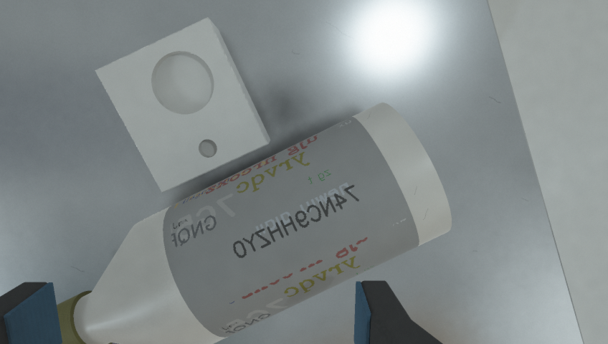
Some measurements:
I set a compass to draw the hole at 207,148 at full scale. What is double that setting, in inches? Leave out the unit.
0.3
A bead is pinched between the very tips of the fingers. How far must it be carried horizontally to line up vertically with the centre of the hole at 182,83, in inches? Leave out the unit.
3.2
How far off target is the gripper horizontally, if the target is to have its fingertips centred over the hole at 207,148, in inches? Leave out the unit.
1.9
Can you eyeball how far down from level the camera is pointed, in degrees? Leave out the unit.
80
